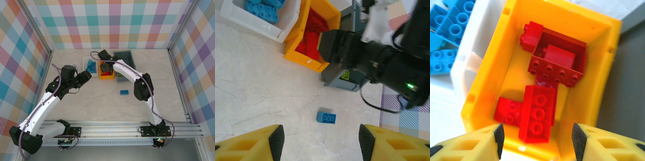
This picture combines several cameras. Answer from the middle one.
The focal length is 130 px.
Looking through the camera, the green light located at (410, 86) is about 0.167 m away.
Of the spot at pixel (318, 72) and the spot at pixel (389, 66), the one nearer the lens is the spot at pixel (389, 66).
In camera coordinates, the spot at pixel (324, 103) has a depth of 0.433 m.
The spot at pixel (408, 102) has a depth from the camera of 0.180 m.
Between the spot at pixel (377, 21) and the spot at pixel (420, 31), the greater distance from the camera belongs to the spot at pixel (377, 21).
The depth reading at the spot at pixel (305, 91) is 0.382 m.
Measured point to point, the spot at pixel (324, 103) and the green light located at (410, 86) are 0.293 m apart.
